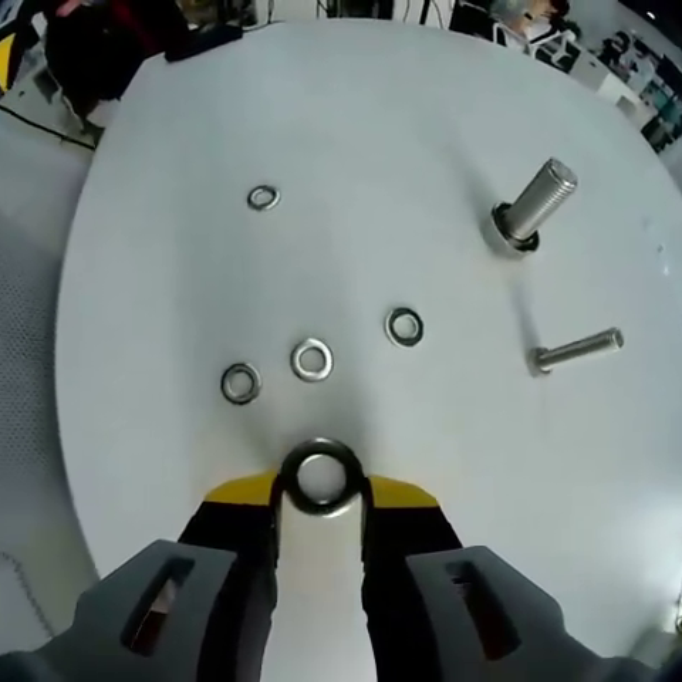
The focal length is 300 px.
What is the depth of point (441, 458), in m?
0.12
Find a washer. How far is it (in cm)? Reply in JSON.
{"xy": [310, 375], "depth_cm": 13.4}
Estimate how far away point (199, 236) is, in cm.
15.3
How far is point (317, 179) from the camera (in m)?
0.16
